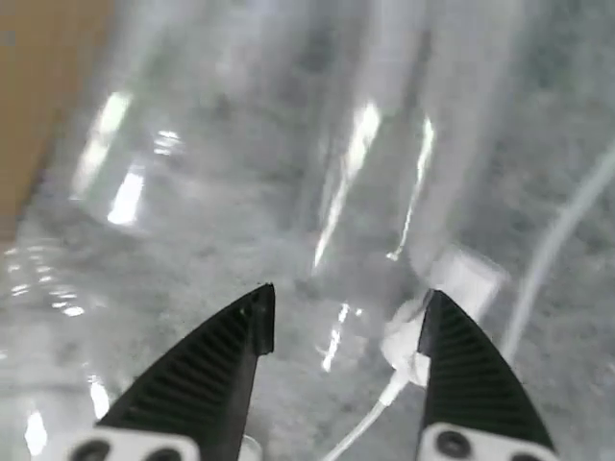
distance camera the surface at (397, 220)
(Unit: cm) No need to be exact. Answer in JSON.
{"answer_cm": 14}

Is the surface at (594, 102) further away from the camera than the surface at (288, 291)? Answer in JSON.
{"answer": false}

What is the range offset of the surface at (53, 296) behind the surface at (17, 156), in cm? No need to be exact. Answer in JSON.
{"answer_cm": 2}

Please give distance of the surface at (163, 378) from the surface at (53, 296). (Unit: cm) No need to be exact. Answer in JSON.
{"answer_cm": 9}

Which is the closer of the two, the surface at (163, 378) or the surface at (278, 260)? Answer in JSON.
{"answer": "surface at (163, 378)"}

